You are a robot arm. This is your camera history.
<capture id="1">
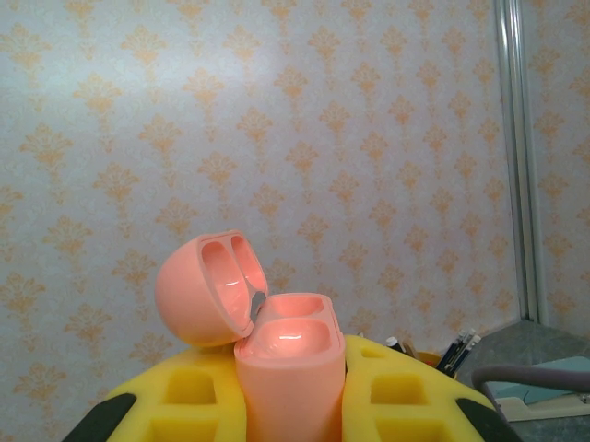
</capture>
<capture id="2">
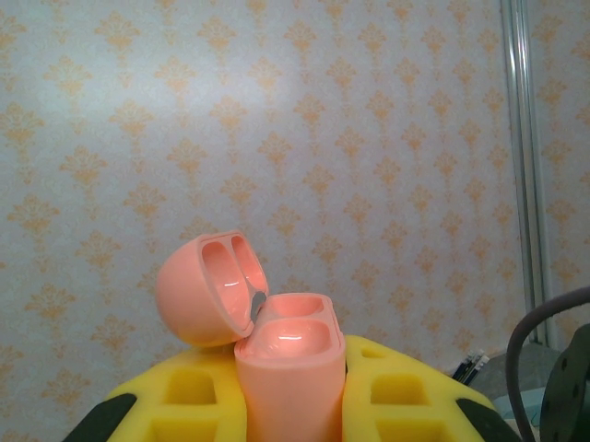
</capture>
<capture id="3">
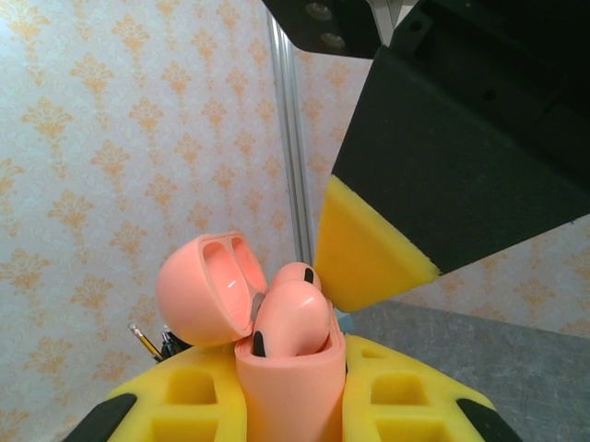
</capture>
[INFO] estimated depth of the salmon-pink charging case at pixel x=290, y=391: 2 inches
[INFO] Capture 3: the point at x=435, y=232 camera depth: 3 inches
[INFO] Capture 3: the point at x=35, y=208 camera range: 18 inches
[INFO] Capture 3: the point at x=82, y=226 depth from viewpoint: 20 inches
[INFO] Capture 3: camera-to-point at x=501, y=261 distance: 26 inches
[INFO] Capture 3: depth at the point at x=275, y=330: 3 inches
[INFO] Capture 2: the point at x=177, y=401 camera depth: 3 inches
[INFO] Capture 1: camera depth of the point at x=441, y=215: 28 inches
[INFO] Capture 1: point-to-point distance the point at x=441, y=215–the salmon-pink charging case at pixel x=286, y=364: 29 inches
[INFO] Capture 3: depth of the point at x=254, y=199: 31 inches
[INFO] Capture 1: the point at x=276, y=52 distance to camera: 23 inches
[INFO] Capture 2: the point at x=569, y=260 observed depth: 29 inches
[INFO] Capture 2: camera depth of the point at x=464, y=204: 30 inches
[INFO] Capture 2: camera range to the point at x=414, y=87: 28 inches
